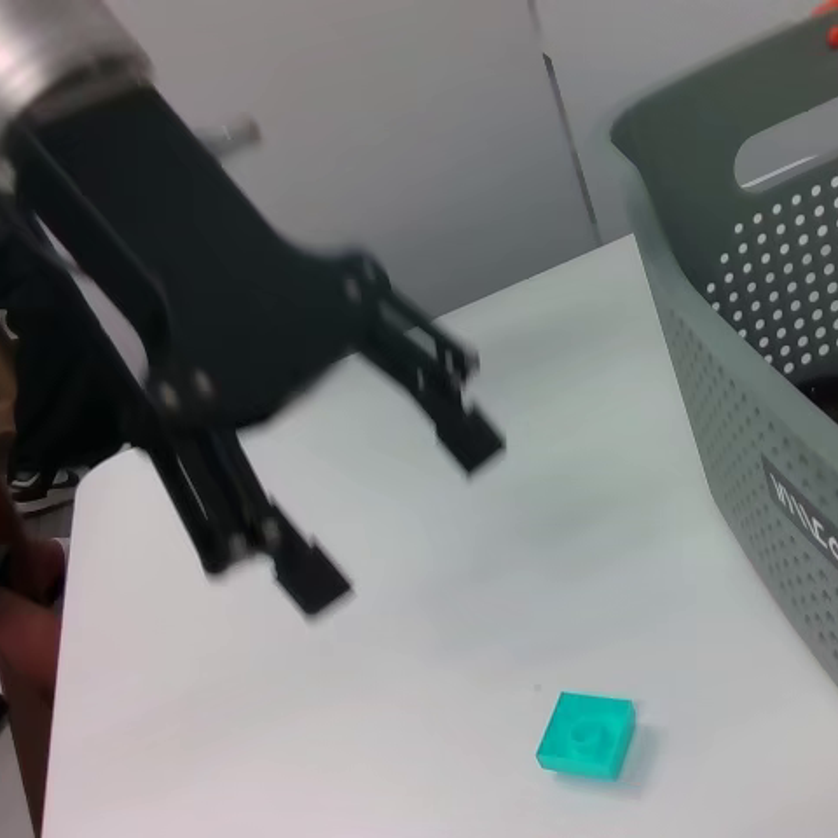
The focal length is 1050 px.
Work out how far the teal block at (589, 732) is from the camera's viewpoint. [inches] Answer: around 16.2 inches
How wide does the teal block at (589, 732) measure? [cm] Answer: around 3.3 centimetres
